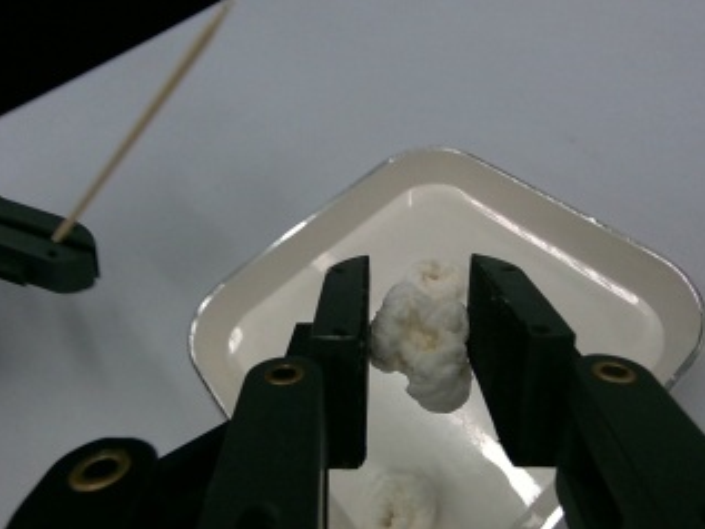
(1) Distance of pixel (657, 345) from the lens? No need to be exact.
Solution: roughly 6 inches
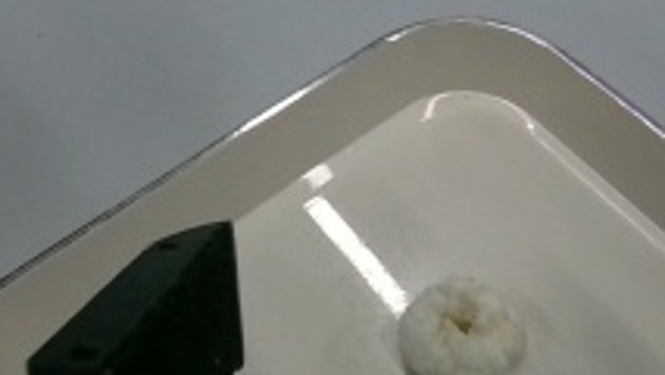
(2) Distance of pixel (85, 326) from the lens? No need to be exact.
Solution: roughly 3 inches
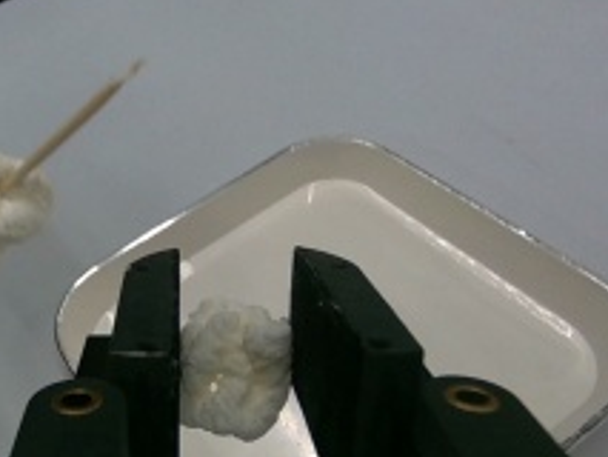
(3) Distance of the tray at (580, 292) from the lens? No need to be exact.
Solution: roughly 8 inches
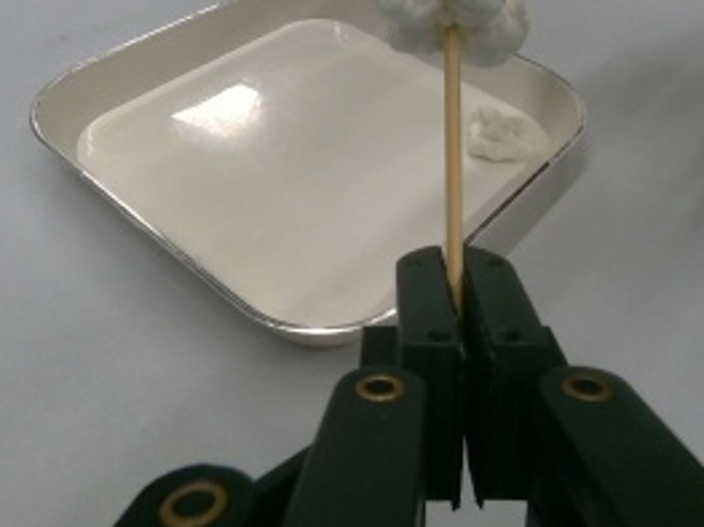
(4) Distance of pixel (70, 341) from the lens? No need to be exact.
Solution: roughly 6 inches
